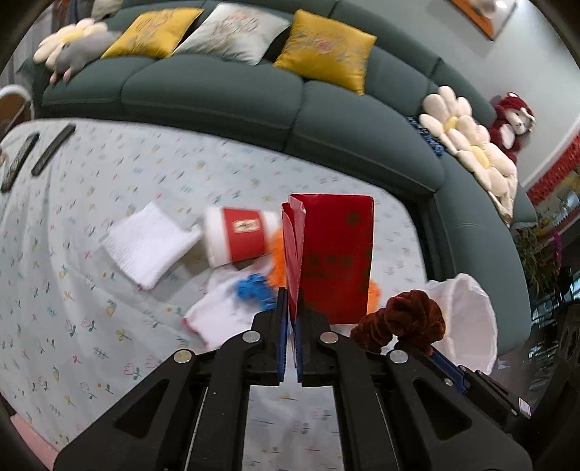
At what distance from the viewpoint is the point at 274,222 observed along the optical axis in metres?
0.27

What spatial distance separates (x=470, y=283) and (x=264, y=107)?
30.05 inches

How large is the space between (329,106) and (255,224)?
2.223 feet

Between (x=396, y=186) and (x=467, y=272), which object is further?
(x=396, y=186)

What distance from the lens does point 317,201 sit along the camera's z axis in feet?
0.40

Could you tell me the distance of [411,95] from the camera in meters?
0.96

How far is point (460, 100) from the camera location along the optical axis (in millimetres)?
917

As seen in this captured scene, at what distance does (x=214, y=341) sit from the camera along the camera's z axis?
209mm

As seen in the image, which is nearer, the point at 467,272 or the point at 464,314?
the point at 464,314

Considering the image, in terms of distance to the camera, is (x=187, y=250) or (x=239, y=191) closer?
(x=187, y=250)

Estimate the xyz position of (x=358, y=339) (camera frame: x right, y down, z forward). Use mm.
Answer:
(47, 71, 137)

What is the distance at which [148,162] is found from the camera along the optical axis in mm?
297

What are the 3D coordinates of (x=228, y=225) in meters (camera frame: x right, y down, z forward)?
(-0.070, -0.011, 0.242)

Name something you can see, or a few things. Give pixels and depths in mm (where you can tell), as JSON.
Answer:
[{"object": "red folded card envelope", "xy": [334, 254], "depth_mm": 128}, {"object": "scrunchie", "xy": [402, 322], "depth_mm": 117}, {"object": "floral tablecloth", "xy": [91, 254]}, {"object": "dark green sofa", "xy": [218, 91], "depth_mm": 605}, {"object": "blue scrap", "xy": [254, 290], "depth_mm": 234}]

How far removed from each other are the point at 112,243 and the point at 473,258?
3.054ft

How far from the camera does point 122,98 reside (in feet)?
1.77

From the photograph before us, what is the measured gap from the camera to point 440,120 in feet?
3.24

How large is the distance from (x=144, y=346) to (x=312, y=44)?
1.16 meters
